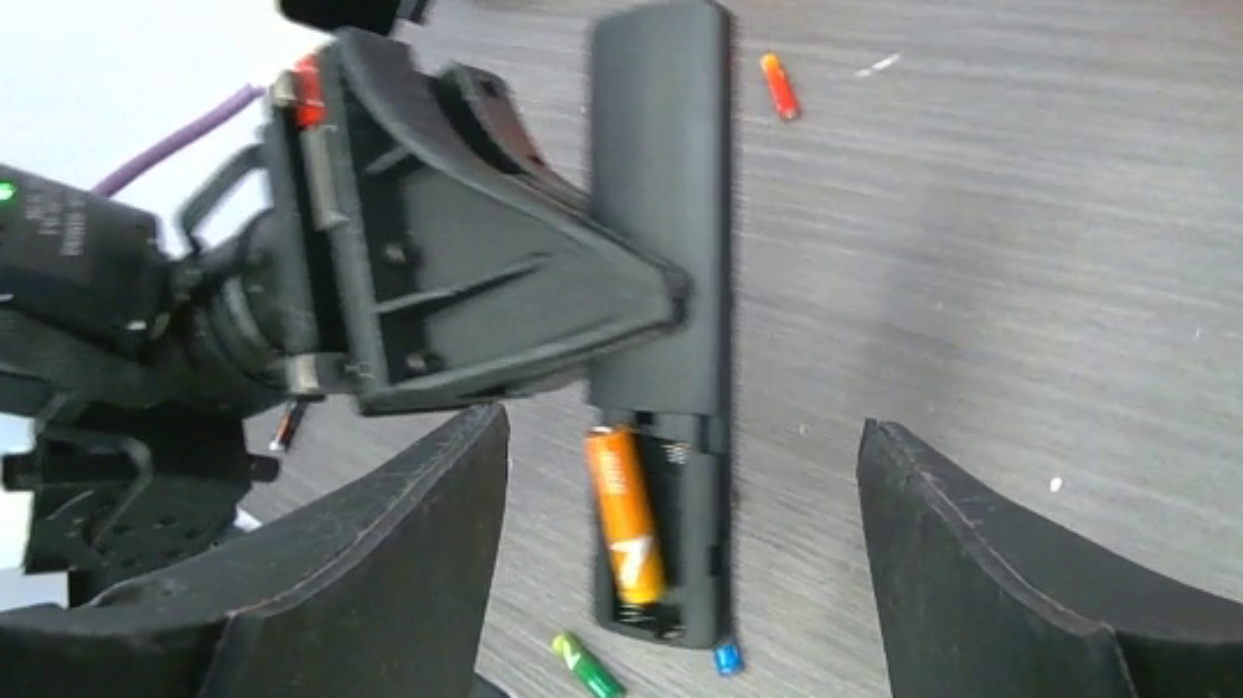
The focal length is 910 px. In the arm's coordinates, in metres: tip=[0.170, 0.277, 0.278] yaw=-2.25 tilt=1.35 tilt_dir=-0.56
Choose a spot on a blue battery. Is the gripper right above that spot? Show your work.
Blue battery: pixel (727, 671)
Where the gripper would land: (986, 630)
Gap right in the picture ≈ -0.110 m
Gap up in the picture ≈ -0.012 m
Picture right, in the arm's axes = (cos(yaw), sin(yaw)) = (cos(-2.25), sin(-2.25)) = (-0.628, -0.778)
Picture up, in the arm's axes = (-sin(yaw), cos(yaw)) = (0.778, -0.628)
Move = gap right × picture right + gap up × picture up = -0.110 × (-0.628, -0.778) + (-0.012) × (0.778, -0.628) = (0.060, 0.093) m
New position = tip + move = (0.170, 0.277) + (0.060, 0.093) = (0.230, 0.370) m
Length of the move = √(0.060² + 0.093²) = 0.111 m
Lined up (within 0.02 m)? 0.111 ≥ 0.02, so no
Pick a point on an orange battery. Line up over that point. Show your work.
Orange battery: pixel (629, 525)
Where the gripper would land: (986, 630)
Gap right in the picture ≈ -0.041 m
Gap up in the picture ≈ 0.002 m
Picture right, in the arm's axes = (cos(yaw), sin(yaw)) = (cos(-2.25), sin(-2.25)) = (-0.628, -0.778)
Picture up, in the arm's axes = (-sin(yaw), cos(yaw)) = (0.778, -0.628)
Move = gap right × picture right + gap up × picture up = -0.041 × (-0.628, -0.778) + 0.002 × (0.778, -0.628) = (0.027, 0.031) m
New position = tip + move = (0.170, 0.277) + (0.027, 0.031) = (0.197, 0.308) m
Length of the move = √(0.027² + 0.031²) = 0.041 m
Lined up before the move (within 0.02 m)? 0.041 ≥ 0.02, so no
